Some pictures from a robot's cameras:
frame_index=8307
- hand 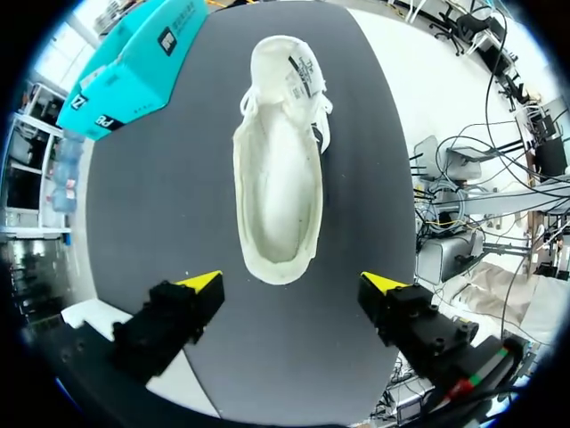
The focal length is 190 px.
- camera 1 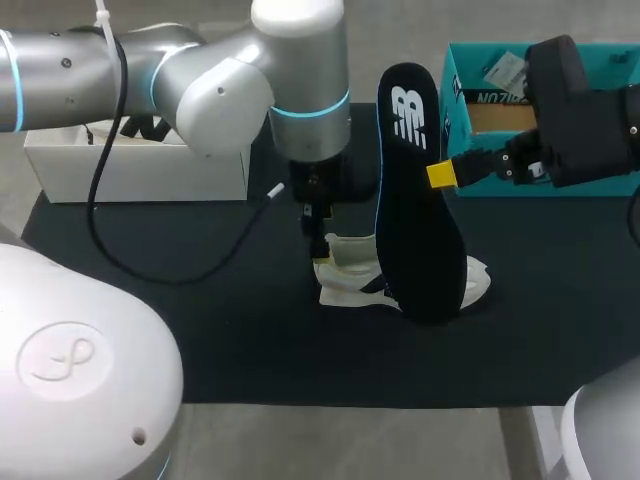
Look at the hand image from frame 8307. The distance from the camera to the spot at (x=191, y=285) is 3.1 in.
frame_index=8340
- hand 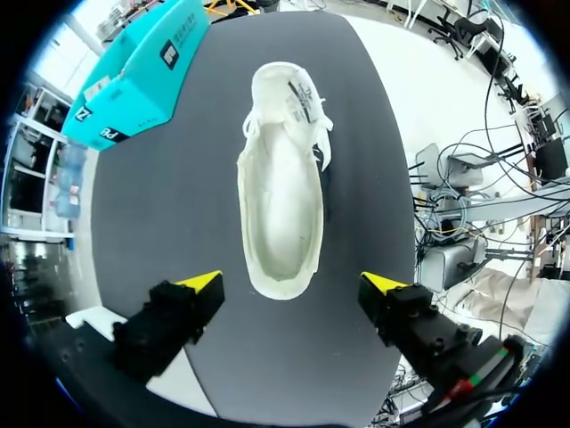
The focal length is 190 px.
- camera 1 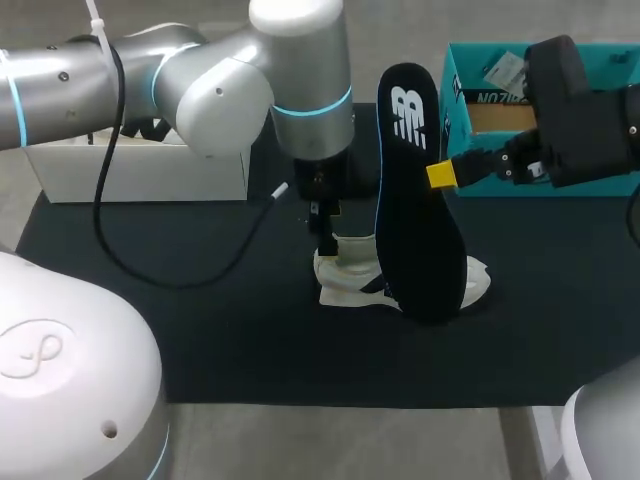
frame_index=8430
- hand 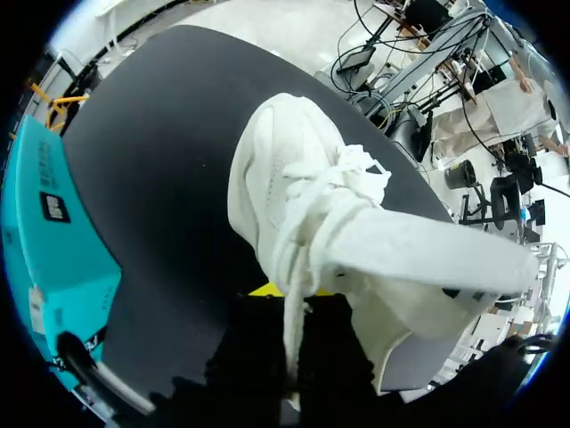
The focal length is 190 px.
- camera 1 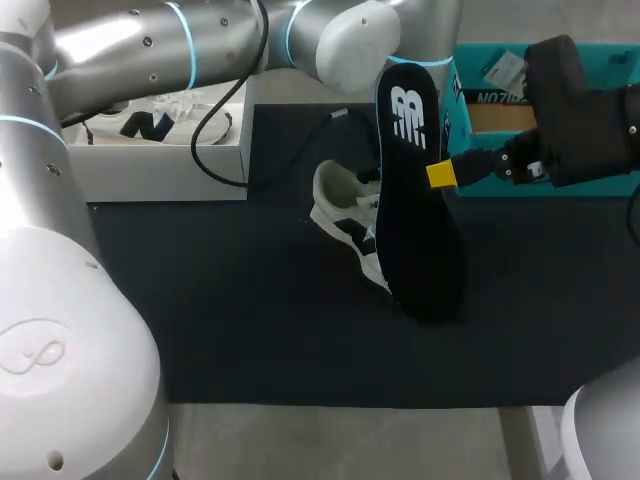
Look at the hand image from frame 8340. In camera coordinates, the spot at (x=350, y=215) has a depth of 9.9 in.
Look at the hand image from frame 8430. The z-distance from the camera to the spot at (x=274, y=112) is 4.7 in.
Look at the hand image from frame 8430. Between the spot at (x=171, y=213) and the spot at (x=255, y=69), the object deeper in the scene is the spot at (x=255, y=69).
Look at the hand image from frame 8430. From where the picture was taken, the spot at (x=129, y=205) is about 7.2 in away.
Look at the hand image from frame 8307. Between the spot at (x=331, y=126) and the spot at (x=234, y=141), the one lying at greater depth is the spot at (x=331, y=126).
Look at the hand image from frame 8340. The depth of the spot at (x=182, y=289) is 2.7 in.
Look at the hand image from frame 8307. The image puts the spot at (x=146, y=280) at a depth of 9.5 in.
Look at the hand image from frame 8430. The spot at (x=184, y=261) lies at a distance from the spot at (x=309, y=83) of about 12.4 in.
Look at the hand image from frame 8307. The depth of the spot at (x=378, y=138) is 9.8 in.
